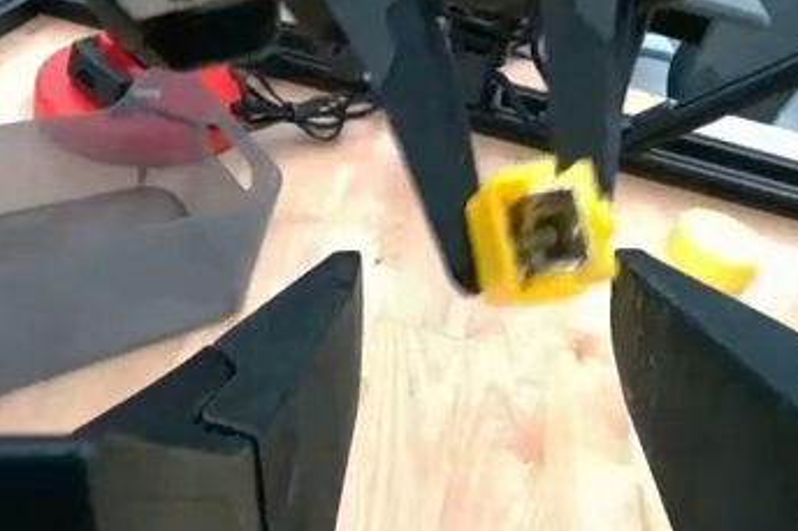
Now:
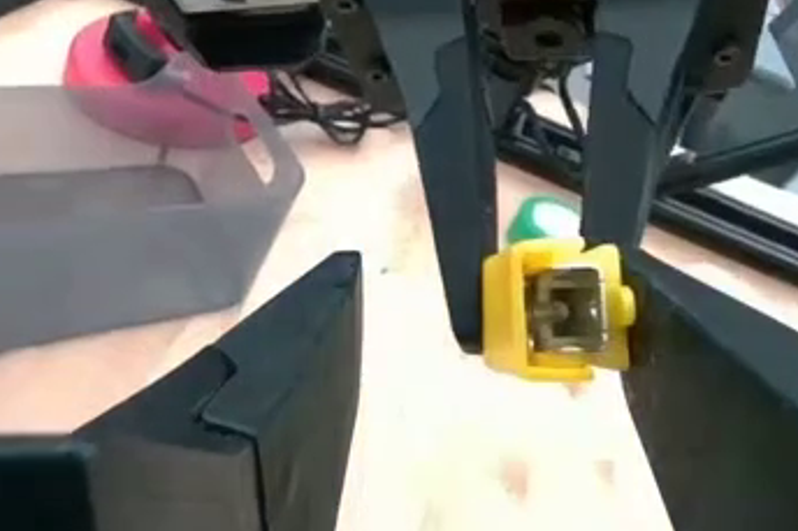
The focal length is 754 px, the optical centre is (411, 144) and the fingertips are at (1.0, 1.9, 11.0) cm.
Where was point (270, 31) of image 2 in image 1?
[222, 21]
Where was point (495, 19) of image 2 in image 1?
out of view
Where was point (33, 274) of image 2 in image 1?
[22, 312]
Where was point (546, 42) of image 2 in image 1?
out of view
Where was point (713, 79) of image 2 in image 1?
out of view
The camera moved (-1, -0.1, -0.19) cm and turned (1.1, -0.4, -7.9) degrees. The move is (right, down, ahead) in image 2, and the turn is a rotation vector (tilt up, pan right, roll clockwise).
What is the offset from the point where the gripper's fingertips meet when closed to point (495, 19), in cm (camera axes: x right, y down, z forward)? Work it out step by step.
In image 1: out of view, so can't triangulate
Estimated depth ≈ 17.3 cm
Right of the camera = (x − centre x) × depth ÷ focal length = (495 − 411) × 17.3 ÷ 754 = 1.9 cm
Down from the camera = (y − centre y) × depth ÷ focal length = (19 − 144) × 17.3 ÷ 754 = -2.9 cm
Offset = (right, down, depth) − fingertips = (1.9, -2.9, 17.3) − (1.0, 1.9, 11.0) = (0.9, -4.8, 6.3) cm
If I closed now, would that point be between the fingertips? no
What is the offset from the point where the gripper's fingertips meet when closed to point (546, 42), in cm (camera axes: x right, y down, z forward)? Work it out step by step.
In image 1: out of view, so can't triangulate
Estimated depth ≈ 17.8 cm
Right of the camera = (x − centre x) × depth ÷ focal length = (546 − 411) × 17.8 ÷ 754 = 3.2 cm
Down from the camera = (y − centre y) × depth ÷ focal length = (42 − 144) × 17.8 ÷ 754 = -2.4 cm
Offset = (right, down, depth) − fingertips = (3.2, -2.4, 17.8) − (1.0, 1.9, 11.0) = (2.2, -4.3, 6.8) cm
If I closed now, would that point be between the fingertips? no
